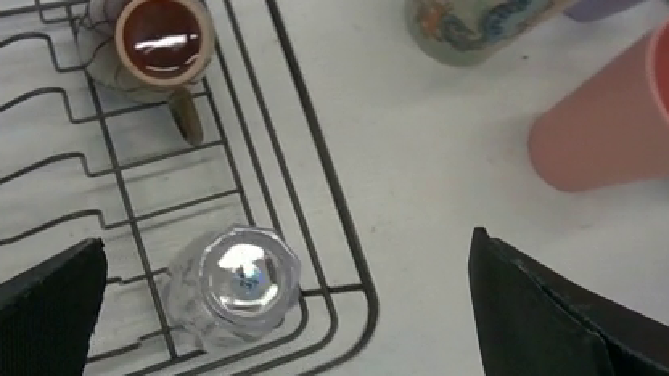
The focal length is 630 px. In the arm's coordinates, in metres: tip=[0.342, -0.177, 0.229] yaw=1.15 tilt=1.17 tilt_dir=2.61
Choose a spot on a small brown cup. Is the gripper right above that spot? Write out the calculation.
Small brown cup: pixel (153, 40)
Spot straight below the gripper: (219, 329)
Offset right in the image ≈ -0.038 m
Offset up in the image ≈ 0.122 m
Image right, in the arm's axes = (cos(yaw), sin(yaw)) = (cos(1.15), sin(1.15)) = (0.408, 0.913)
Image up, in the arm's axes = (-sin(yaw), cos(yaw)) = (-0.913, 0.408)
Move = offset right × image right + offset up × image up = -0.038 × (0.408, 0.913) + 0.122 × (-0.913, 0.408) = (-0.127, 0.015) m
Goal = tip + move = (0.342, -0.177) + (-0.127, 0.015) = (0.215, -0.162) m
Length of the move = √((-0.127)² + 0.015²) = 0.128 m
Lined up (within 0.02 m)? 0.128 ≥ 0.02, so no
